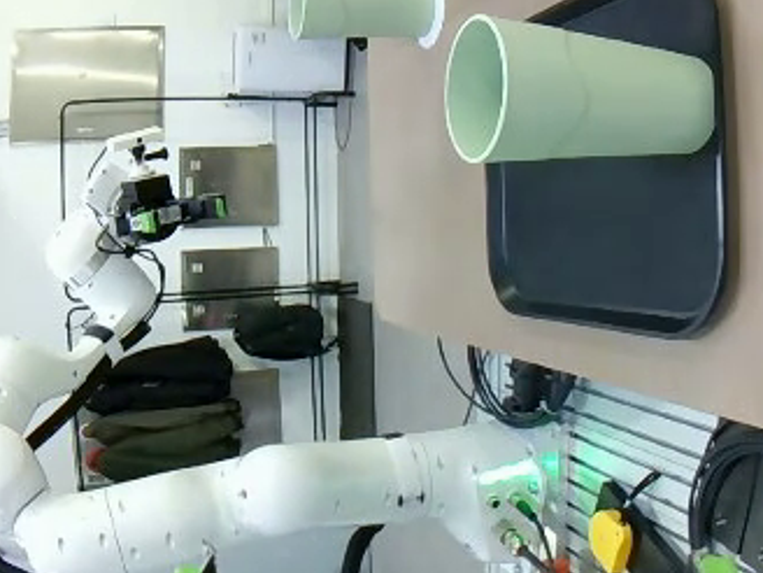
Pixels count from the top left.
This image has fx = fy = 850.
After a left-right mirror of this image, would the cup sit in the left or right half?
(1) right
(2) left
(2) left
To push the cup off the nearer of the photo's left and right edges, which side of it do I poke, left or right?
(1) right
(2) left
(2) left
Which side of centre, right or left, is the only one the part of the black tray at (603,243) is absent from?
(1) right
(2) left
(2) left
